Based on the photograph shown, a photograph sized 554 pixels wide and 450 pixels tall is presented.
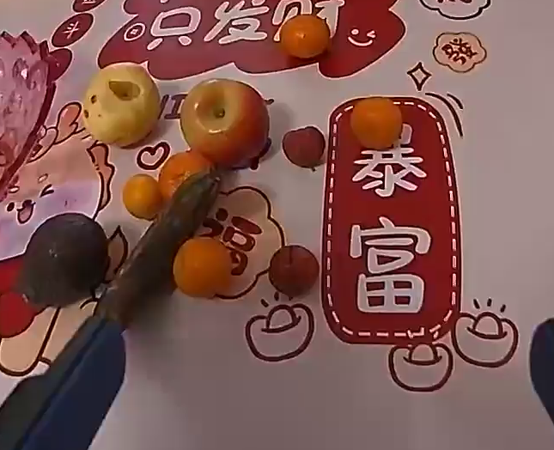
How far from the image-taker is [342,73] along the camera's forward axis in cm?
44.8

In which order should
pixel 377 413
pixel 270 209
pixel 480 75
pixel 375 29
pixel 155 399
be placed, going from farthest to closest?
pixel 375 29, pixel 480 75, pixel 270 209, pixel 155 399, pixel 377 413

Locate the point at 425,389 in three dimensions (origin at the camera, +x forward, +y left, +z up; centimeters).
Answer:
(29.9, -8.8, -10.1)

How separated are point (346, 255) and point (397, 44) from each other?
222mm

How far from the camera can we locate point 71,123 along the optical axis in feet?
1.579

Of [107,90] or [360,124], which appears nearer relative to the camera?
[360,124]

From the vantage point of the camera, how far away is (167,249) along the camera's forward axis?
0.350 meters

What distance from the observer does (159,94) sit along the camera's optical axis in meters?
0.436

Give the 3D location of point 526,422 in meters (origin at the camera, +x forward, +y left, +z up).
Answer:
(0.274, -0.146, -0.122)

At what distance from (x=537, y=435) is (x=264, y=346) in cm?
18.0

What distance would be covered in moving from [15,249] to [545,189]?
431 millimetres

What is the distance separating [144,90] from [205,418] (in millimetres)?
265

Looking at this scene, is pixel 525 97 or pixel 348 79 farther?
pixel 348 79

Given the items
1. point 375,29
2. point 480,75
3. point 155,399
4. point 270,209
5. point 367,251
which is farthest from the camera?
point 375,29

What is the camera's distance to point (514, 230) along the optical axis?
13.37 inches

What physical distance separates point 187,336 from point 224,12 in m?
0.352

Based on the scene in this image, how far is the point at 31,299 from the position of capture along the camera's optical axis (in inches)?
13.89

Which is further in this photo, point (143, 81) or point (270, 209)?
point (143, 81)

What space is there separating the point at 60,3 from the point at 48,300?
453mm

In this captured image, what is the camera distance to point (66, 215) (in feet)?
1.176

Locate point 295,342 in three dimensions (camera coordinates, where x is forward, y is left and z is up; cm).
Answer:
(33.1, -1.1, -7.5)

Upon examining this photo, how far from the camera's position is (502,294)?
0.318 metres

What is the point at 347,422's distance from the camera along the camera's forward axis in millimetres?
298
